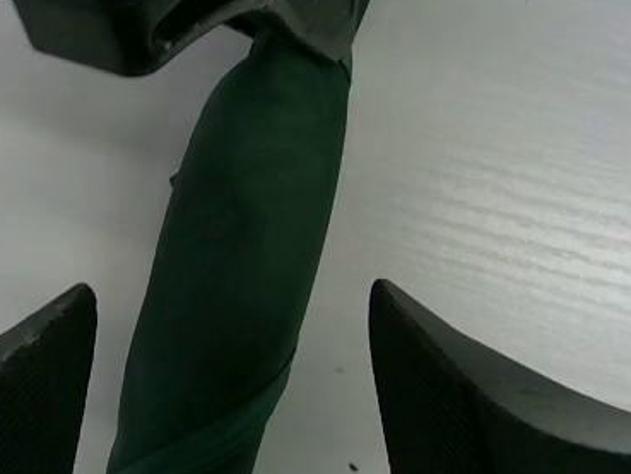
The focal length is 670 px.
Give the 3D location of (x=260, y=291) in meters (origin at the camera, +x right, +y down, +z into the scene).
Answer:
(-0.013, 0.013, 0.160)

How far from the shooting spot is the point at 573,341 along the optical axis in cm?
19.0

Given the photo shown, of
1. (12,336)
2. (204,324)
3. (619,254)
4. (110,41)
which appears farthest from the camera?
(619,254)

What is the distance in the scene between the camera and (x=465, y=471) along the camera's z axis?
9.2 cm

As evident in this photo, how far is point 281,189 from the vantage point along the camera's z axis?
0.17 m

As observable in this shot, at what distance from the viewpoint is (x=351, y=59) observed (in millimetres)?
200

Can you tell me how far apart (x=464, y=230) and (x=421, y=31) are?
61 mm

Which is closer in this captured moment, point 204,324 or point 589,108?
point 204,324

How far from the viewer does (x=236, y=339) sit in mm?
155

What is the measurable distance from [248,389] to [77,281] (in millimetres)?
78

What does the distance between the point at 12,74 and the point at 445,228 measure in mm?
150

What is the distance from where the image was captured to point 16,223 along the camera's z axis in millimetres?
209

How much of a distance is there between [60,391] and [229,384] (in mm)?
47

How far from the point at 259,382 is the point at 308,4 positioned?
8.7 centimetres

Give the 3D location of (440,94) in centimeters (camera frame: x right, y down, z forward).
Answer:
(3.6, -4.2, 20.2)

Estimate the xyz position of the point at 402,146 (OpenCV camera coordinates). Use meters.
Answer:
(0.025, -0.027, 0.201)

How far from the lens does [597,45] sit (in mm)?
200

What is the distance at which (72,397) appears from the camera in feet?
0.41

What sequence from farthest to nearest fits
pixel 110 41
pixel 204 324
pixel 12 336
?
pixel 204 324
pixel 12 336
pixel 110 41

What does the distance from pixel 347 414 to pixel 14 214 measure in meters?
0.12

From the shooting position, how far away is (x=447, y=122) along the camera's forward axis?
20.1cm

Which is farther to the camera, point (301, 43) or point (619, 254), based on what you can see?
point (619, 254)

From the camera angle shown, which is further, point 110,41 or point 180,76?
point 180,76
